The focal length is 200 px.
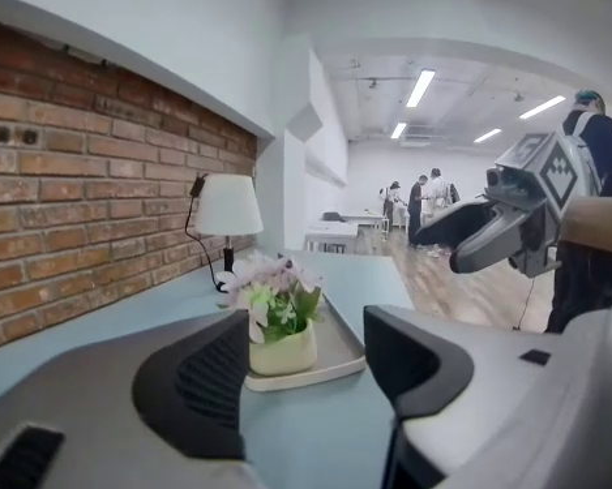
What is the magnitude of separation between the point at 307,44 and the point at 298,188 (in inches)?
36.12

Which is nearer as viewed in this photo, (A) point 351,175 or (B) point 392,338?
(B) point 392,338

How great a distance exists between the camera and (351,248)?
1.46 m

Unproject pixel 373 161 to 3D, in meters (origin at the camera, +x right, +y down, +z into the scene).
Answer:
(1.619, -1.922, 4.232)

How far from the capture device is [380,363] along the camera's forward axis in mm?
80

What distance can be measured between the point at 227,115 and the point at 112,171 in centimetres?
51.0

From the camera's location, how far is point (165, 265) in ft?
1.93

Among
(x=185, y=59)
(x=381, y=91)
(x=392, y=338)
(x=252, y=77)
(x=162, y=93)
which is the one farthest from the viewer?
(x=381, y=91)

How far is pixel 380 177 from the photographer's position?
428.9 cm

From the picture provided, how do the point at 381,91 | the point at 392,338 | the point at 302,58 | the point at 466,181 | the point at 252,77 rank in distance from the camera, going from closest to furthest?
the point at 392,338, the point at 252,77, the point at 302,58, the point at 381,91, the point at 466,181

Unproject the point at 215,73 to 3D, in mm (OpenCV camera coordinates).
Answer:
(-309, -580, 482)

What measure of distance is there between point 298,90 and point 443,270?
2.88 meters

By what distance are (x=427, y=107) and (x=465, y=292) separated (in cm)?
345.3

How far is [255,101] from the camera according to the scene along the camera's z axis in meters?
0.74

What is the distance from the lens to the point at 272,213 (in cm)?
111.4

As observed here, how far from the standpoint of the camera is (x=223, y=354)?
0.240 ft

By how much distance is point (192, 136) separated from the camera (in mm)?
606

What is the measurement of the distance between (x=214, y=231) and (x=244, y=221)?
0.280ft

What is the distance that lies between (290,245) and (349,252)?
492 mm

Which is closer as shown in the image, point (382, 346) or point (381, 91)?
point (382, 346)

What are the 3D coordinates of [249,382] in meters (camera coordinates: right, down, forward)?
(-0.080, 0.209, 0.264)

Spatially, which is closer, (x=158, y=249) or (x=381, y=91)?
(x=158, y=249)

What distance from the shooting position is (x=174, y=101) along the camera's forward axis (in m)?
0.48
